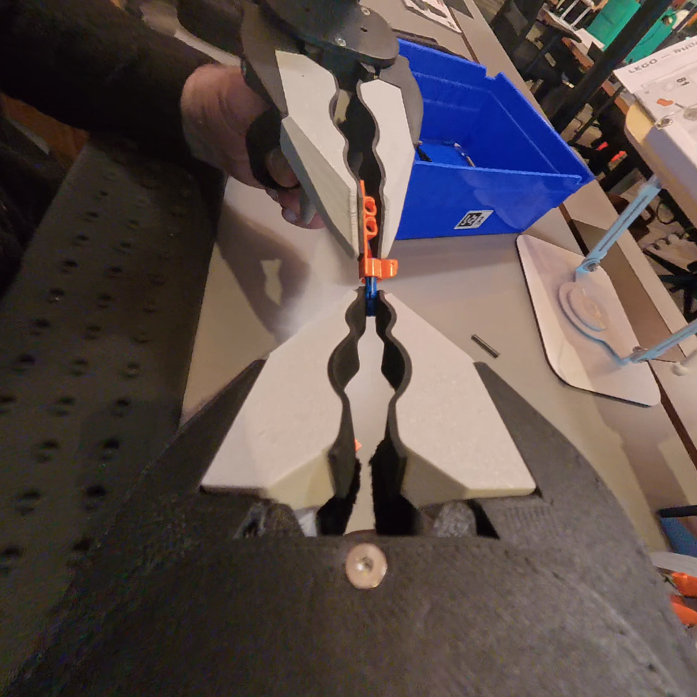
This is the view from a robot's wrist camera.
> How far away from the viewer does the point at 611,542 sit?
55 mm.
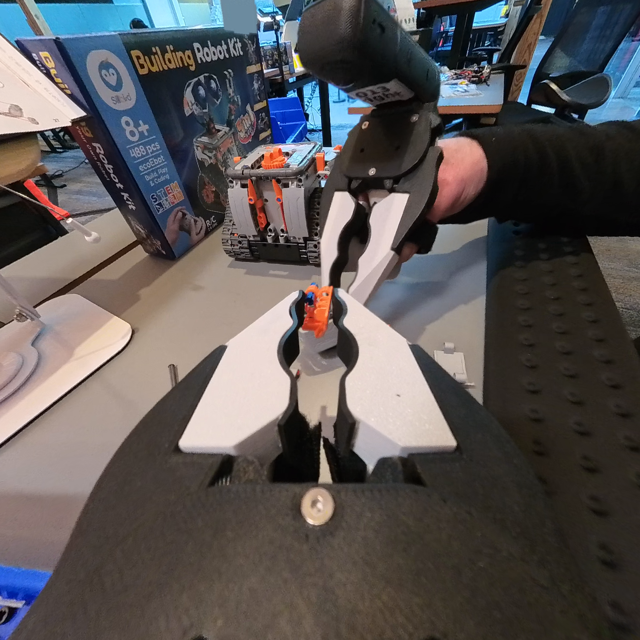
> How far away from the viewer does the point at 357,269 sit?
203 mm.
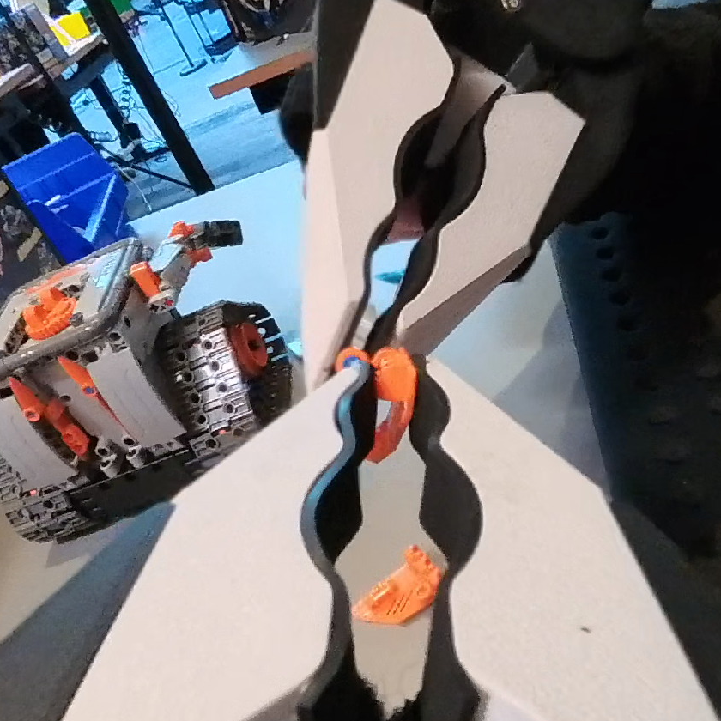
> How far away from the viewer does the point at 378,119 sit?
176 mm.
